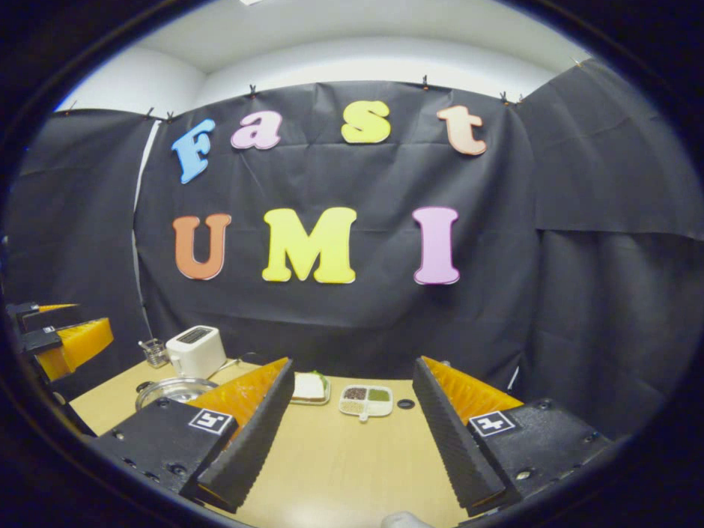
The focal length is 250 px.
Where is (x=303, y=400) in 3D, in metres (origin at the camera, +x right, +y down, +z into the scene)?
(-0.144, 0.454, 0.595)

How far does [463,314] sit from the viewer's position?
2.789 feet

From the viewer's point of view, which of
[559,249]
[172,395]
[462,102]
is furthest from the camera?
[462,102]

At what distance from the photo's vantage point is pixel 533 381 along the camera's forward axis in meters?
0.667

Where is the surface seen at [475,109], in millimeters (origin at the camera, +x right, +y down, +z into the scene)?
(565, -813, 779)

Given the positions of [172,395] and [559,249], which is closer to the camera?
[172,395]

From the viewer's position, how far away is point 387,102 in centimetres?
84.3

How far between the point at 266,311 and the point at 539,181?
1.276m

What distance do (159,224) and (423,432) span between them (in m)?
1.290

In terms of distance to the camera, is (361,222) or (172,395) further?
(361,222)

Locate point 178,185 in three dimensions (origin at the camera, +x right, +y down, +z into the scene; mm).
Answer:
(-787, -412, 831)

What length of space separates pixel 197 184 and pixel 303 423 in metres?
1.135

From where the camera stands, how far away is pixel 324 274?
89.8 centimetres

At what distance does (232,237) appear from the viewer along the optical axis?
0.897 m

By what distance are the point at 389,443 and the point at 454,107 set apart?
1.410 m

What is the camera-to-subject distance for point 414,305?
0.863 metres

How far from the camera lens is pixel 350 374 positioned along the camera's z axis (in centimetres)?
90.5

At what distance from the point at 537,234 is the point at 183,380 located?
4.550ft

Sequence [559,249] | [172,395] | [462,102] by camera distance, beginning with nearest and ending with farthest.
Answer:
[172,395] < [559,249] < [462,102]

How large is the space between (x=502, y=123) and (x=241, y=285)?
1393 mm

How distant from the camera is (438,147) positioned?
82.4 centimetres

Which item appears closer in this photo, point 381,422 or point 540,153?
point 381,422

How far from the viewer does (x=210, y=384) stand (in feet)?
1.749
